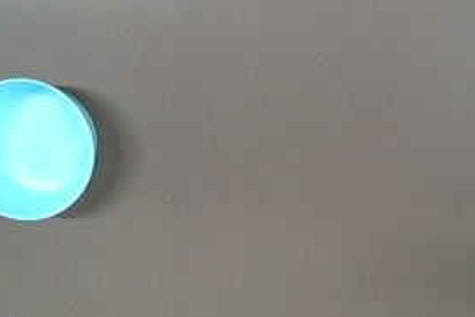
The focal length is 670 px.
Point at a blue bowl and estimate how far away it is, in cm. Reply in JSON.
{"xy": [25, 148], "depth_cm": 58.7}
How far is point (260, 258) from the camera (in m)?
0.590
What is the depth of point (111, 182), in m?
0.593
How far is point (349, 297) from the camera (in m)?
0.587
